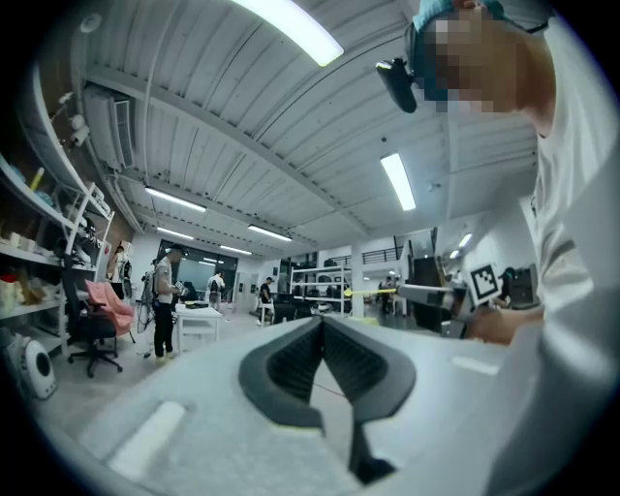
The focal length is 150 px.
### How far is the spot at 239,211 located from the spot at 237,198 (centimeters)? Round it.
57

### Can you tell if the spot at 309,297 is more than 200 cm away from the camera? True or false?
true

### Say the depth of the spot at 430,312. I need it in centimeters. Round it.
23

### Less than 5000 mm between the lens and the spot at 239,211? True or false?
true

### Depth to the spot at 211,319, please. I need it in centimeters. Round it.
163

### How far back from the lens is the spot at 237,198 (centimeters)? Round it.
275

